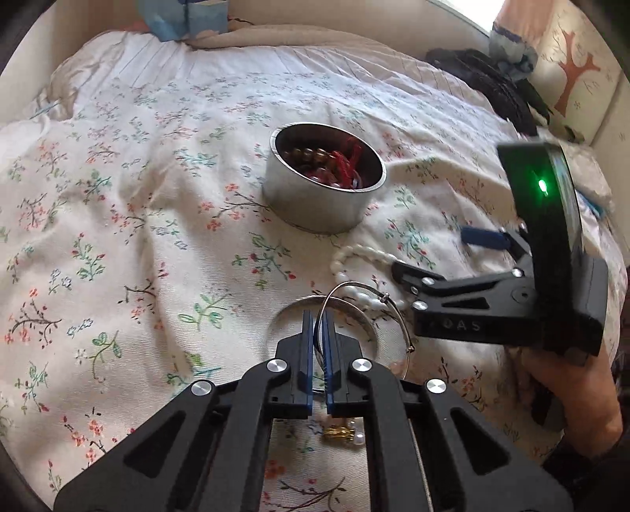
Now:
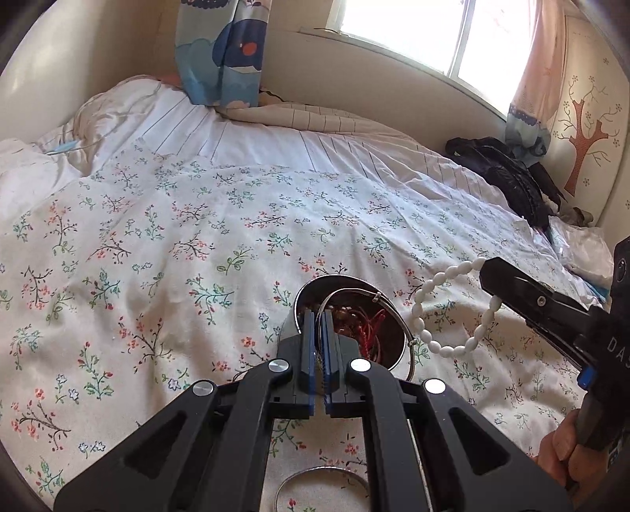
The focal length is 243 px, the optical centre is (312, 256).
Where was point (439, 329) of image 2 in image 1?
[422, 181]
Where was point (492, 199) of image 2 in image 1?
[475, 102]
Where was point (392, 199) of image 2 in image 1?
[368, 89]
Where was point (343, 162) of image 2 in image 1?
[317, 65]
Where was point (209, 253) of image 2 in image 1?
[192, 134]
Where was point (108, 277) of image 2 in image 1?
[100, 174]
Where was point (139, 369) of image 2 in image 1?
[130, 240]
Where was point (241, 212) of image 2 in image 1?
[220, 105]
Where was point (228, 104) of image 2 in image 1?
[197, 34]
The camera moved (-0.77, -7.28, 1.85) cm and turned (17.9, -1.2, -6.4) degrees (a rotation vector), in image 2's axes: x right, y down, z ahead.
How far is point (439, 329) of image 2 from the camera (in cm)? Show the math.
Match in image 1: (422, 181)
Lens distortion: too large to triangulate
Depth by eye ≈ 24.0 cm
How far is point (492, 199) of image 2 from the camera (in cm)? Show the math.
Match in image 1: (475, 102)
Lens distortion: too large to triangulate
Depth by eye ≈ 68.0 cm
